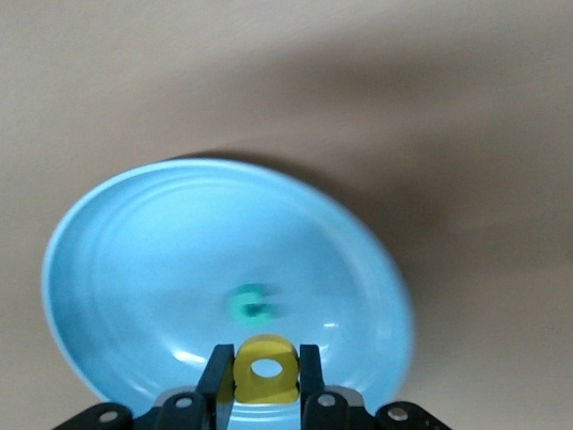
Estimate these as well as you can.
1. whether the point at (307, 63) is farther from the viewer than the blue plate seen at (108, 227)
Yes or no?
No
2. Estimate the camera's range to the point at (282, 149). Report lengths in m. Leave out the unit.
0.200
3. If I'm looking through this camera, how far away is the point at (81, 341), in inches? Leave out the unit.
9.7
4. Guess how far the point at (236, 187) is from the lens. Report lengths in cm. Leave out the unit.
20.0
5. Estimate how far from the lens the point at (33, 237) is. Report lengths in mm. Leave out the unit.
241
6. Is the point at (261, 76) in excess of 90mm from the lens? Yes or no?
Yes
